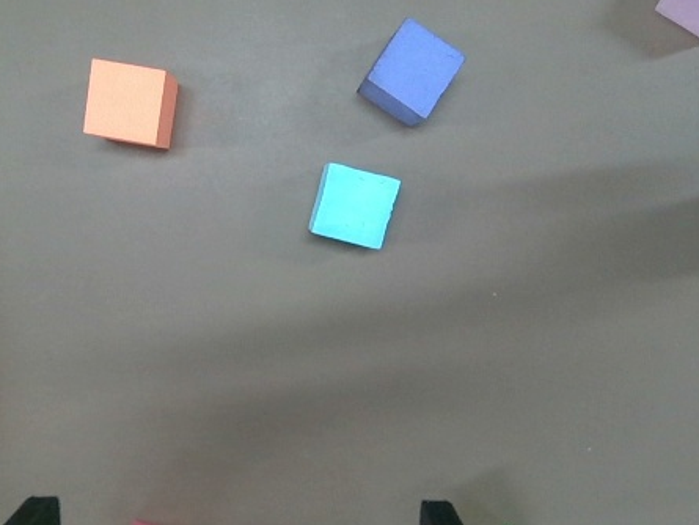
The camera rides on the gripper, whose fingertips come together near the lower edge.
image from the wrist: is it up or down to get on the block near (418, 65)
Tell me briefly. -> Direction: up.
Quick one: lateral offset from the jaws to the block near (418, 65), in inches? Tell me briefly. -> Estimate: 4.7 inches to the right.
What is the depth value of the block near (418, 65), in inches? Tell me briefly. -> Estimated at 19.0 inches.
